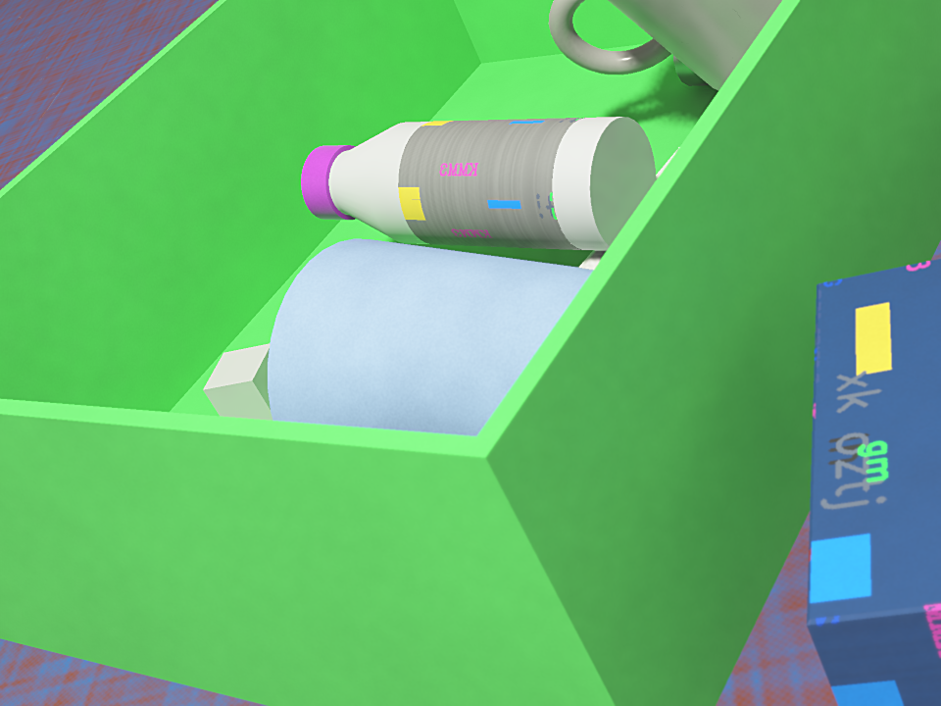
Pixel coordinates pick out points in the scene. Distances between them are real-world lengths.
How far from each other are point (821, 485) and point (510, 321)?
0.396 feet

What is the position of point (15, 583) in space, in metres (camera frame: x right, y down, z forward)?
(-0.153, 0.077, 0.490)

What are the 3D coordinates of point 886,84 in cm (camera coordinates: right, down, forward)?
(13.1, -8.4, 46.0)

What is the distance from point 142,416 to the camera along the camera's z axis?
372mm

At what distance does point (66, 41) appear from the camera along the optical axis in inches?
45.22

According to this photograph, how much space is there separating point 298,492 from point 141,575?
10.4cm

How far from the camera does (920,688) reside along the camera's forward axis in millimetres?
300

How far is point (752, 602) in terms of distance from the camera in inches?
15.63

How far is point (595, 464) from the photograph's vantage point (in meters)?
0.333

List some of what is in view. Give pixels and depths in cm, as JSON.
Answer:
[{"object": "cube", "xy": [241, 384], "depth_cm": 56.2}]

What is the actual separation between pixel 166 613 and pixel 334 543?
0.107 meters

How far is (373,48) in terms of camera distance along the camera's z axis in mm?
708

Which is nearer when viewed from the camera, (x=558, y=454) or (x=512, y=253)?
(x=558, y=454)

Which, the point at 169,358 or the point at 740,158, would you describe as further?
the point at 169,358

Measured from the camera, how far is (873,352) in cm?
35.2

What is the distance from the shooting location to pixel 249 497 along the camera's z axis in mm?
364

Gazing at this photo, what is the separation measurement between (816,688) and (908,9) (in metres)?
0.227

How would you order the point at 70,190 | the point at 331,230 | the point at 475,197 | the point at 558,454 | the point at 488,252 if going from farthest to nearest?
the point at 331,230, the point at 488,252, the point at 70,190, the point at 475,197, the point at 558,454
